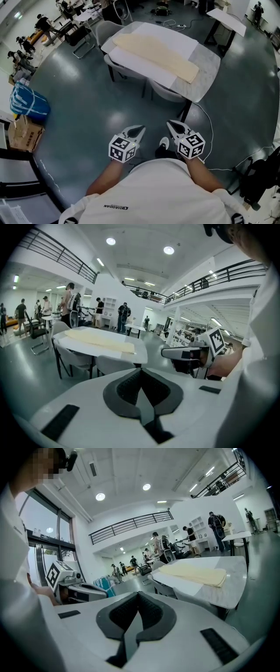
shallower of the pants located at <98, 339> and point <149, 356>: pants located at <98, 339>
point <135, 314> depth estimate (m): 4.28
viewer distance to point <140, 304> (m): 4.20
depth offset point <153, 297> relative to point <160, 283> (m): -1.12
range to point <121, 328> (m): 3.80
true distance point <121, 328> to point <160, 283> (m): 7.54
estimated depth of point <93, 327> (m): 3.37
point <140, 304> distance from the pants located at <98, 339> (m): 4.11
